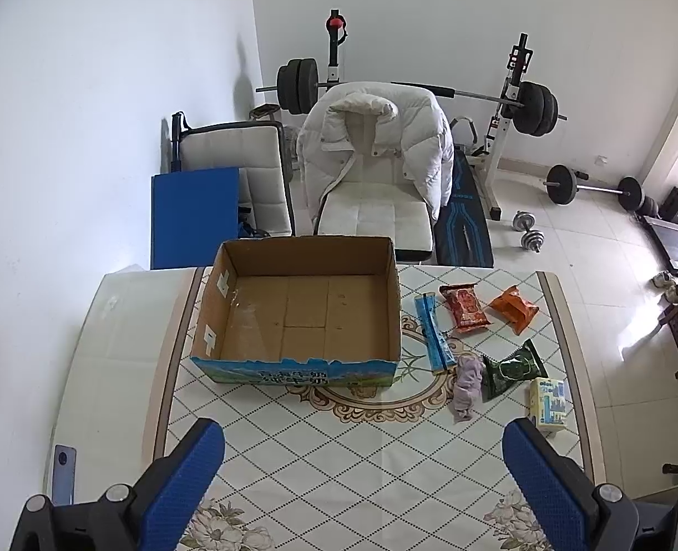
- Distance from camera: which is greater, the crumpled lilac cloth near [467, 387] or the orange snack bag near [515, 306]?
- The orange snack bag sits farther back.
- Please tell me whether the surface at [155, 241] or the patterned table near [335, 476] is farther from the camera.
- My answer is the surface at [155, 241].
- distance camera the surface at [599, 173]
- 2.040 meters.
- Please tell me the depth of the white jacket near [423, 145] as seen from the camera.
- I'd say 1.183 meters.
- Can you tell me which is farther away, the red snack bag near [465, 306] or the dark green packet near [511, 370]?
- It would be the red snack bag.
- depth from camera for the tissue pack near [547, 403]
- Maybe 0.472 meters.
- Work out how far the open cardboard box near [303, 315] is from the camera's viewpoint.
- Roughly 0.645 meters.
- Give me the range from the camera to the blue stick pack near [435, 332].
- Close to 0.594 meters.
